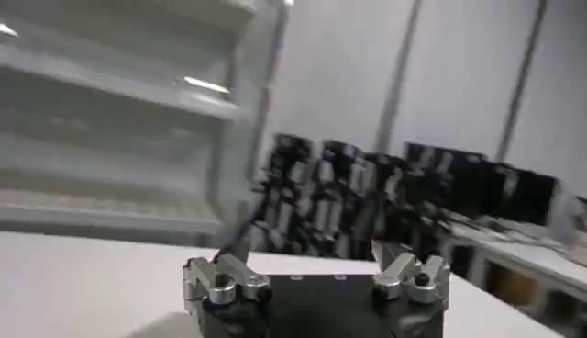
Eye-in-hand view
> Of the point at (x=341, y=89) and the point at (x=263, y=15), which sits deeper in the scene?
Of the point at (x=341, y=89) and the point at (x=263, y=15), the one sitting further away is the point at (x=341, y=89).
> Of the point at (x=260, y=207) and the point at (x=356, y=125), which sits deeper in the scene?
Of the point at (x=260, y=207) and the point at (x=356, y=125), the one sitting further away is the point at (x=356, y=125).
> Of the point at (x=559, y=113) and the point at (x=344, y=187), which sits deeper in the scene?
Of the point at (x=559, y=113) and the point at (x=344, y=187), the one sitting further away is the point at (x=559, y=113).
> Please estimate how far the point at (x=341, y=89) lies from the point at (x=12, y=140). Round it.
Taking depth into account, the point at (x=341, y=89) and the point at (x=12, y=140) are 1.5 meters apart.
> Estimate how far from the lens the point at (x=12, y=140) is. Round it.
The point at (x=12, y=140) lies at roughly 1.0 meters from the camera.
